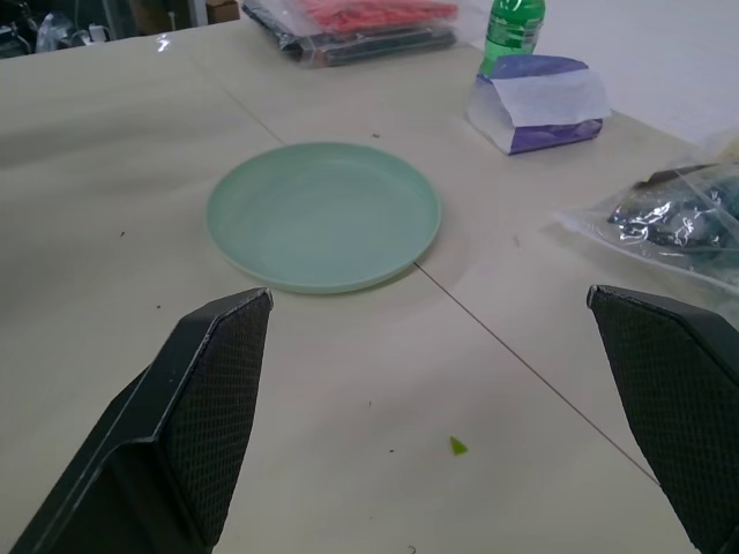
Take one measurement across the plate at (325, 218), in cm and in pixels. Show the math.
Real size ≈ 19.8 cm
Edges: (207, 218), (439, 218)
Apparent size = 439 − 207 = 232 px
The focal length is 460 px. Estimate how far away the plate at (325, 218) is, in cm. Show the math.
Distance from the camera = focal length × real size / apparent size = 460 × 19.8 / 232 = 39.3 cm
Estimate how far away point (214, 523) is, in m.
0.070
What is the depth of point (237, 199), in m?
0.412
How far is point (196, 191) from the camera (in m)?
0.437
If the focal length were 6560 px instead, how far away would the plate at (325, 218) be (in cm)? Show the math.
Distance from the camera = focal length × real size / apparent size = 6560 × 19.8 / 232 = 559.9 cm
